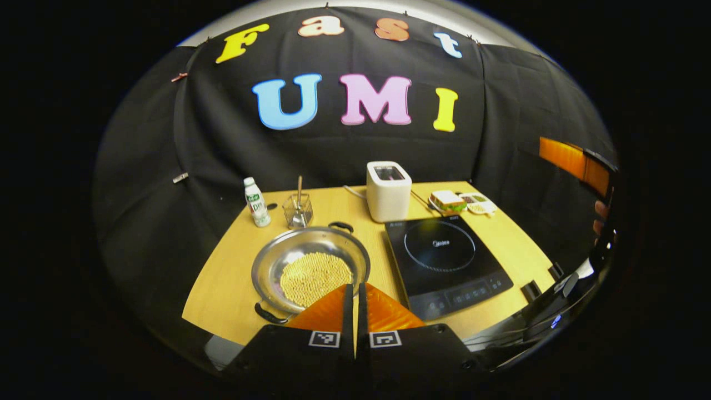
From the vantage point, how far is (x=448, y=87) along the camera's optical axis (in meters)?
0.723

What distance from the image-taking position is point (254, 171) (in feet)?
2.671

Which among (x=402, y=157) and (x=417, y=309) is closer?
(x=417, y=309)

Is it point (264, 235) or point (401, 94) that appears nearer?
point (264, 235)

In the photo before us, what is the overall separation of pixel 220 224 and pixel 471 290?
1170mm

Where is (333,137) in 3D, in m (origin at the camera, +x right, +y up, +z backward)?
(-0.104, 0.378, -0.828)

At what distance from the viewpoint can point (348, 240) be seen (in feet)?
1.456

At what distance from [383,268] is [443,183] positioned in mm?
651

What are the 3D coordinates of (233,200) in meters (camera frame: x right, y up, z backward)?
(-0.699, 0.022, -0.861)

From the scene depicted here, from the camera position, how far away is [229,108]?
598 millimetres

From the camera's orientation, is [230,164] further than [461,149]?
No

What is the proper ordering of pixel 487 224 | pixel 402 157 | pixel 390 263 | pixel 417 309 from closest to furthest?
pixel 417 309 < pixel 390 263 < pixel 487 224 < pixel 402 157

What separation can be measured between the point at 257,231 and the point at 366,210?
0.428m

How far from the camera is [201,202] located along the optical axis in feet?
2.332

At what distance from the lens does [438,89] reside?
73.0 centimetres

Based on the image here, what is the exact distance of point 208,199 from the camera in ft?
2.481

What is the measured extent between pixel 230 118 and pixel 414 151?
1.012 meters

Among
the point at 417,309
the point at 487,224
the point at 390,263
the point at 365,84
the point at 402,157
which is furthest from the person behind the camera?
the point at 402,157

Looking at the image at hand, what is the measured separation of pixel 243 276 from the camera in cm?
38.1

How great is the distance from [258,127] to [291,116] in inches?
7.09

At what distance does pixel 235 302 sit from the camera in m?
0.299

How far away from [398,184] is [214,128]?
0.939 metres

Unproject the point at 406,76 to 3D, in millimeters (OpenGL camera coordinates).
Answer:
(279, 766, -682)
